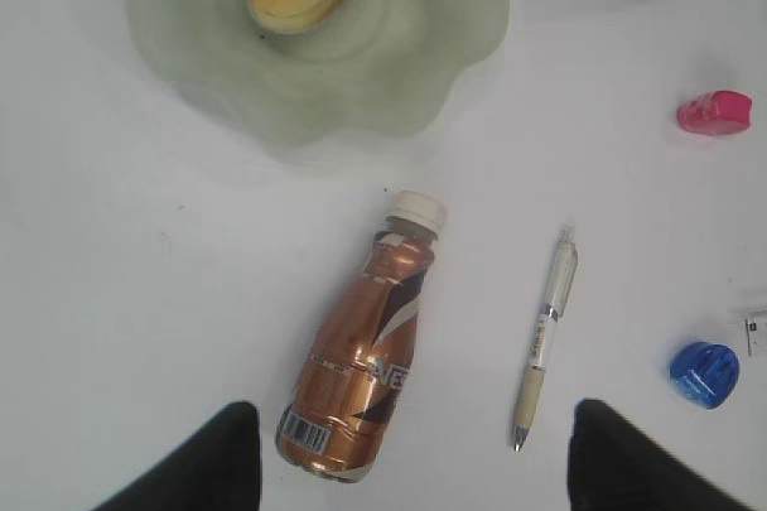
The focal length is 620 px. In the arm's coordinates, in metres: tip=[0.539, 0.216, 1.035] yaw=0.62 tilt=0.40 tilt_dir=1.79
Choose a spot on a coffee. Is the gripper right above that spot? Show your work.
Coffee: at (363, 366)
Spot straight below the gripper: (344, 341)
Gap right in the image: about 0.010 m
Gap up in the image: about -0.013 m
Image right, in the arm's axes = (cos(yaw), sin(yaw)) = (cos(0.62), sin(0.62)) = (0.814, 0.581)
Image up, in the arm's axes = (-sin(yaw), cos(yaw)) = (-0.581, 0.814)
Move = gap right * image right + gap up * image up = 0.010 * (0.814, 0.581) + (-0.013) * (-0.581, 0.814) = (0.016, -0.005) m
Goal = tip + move = (0.539, 0.216) + (0.016, -0.005) = (0.555, 0.211) m
Length of the move = sqrt(0.016^2 + (-0.005)^2) = 0.017 m
Lined up (within 0.02 m)? 0.017 < 0.02, so yes
